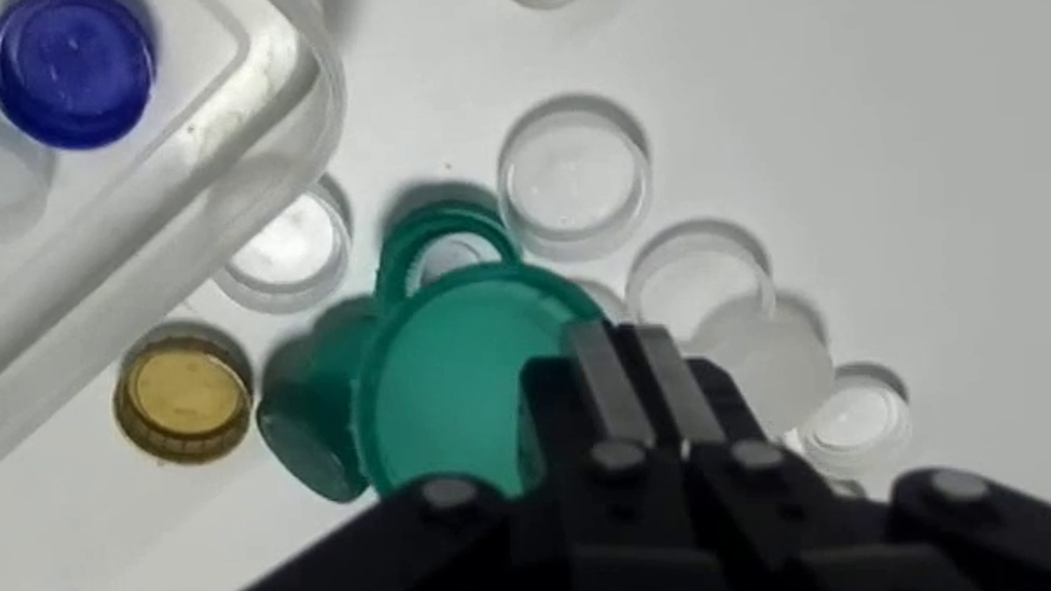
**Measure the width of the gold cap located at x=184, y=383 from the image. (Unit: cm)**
About 3.9 centimetres across.

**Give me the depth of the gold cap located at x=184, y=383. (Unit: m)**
I'd say 0.347 metres.

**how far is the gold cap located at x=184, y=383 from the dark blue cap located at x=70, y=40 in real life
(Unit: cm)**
Approximately 10.7 centimetres.

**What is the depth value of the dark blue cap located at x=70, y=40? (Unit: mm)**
Maybe 292 millimetres.

